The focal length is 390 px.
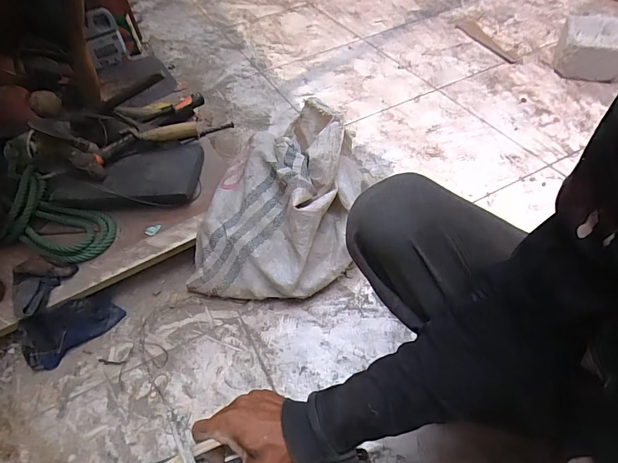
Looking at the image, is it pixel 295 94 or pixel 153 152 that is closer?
pixel 153 152

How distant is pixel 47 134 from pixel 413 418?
3.055 ft

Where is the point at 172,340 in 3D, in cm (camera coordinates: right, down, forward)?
(-25.2, 20.0, 71.7)

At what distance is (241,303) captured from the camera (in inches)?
29.66

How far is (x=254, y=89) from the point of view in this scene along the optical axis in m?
1.224

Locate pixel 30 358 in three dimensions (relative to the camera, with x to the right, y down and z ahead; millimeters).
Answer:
(-485, 221, 672)

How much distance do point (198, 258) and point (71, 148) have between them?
374 millimetres

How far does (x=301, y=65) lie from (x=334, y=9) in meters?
0.414

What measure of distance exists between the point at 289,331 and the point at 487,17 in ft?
4.422

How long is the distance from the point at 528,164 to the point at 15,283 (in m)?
1.098

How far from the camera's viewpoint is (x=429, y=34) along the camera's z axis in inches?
53.78

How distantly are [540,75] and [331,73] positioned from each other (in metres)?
0.605

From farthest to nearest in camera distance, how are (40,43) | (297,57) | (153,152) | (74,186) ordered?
(297,57) → (40,43) → (153,152) → (74,186)

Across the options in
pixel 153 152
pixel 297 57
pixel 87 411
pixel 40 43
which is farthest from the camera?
pixel 297 57

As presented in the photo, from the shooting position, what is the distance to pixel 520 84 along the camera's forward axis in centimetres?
114.4

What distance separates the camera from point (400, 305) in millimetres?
411

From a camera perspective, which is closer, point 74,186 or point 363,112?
point 74,186

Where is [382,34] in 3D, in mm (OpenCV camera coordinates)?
(256, -692, 1390)

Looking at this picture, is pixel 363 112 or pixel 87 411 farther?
pixel 363 112

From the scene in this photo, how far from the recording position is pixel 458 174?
938 millimetres

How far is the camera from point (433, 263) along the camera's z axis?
0.374 metres

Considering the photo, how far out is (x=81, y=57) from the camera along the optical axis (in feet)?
3.309

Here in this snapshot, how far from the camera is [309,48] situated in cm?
136.9
